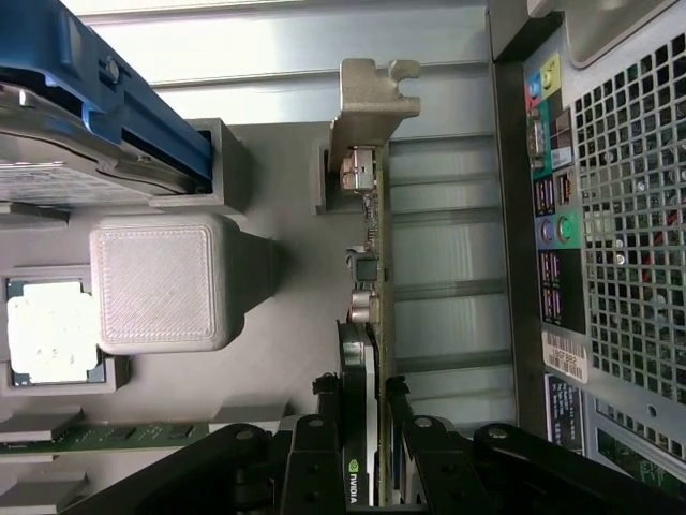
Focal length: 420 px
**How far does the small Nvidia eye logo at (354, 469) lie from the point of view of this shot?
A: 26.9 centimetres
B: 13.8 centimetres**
B

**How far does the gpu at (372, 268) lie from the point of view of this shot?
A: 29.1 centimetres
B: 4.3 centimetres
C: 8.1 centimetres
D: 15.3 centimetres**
D

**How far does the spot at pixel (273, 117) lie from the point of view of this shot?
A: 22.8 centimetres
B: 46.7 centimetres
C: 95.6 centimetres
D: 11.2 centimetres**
A

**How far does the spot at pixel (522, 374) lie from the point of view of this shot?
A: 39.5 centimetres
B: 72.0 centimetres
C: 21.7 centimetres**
C

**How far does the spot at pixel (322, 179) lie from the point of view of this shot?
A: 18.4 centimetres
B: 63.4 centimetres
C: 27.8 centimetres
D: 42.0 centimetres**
A

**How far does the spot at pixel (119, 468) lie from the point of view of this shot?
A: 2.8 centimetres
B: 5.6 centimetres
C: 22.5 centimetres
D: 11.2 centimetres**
C

